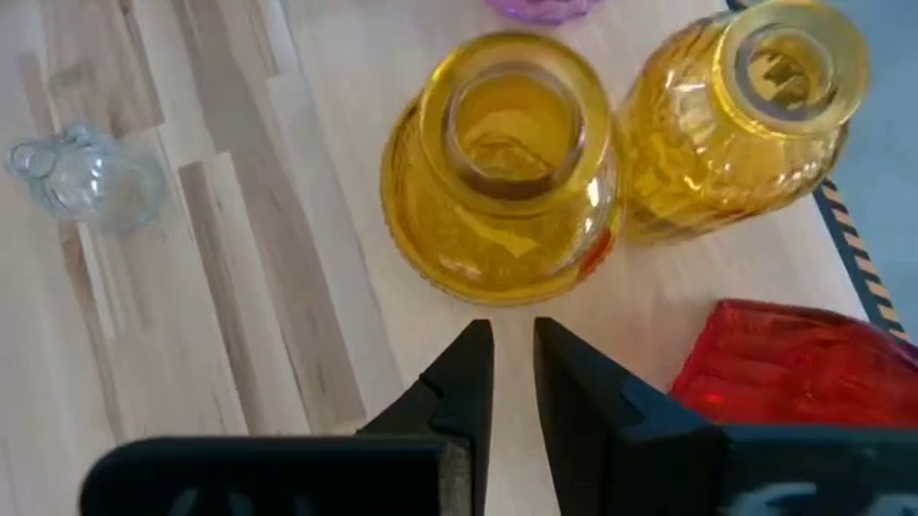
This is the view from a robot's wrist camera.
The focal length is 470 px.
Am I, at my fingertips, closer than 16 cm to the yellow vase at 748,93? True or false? true
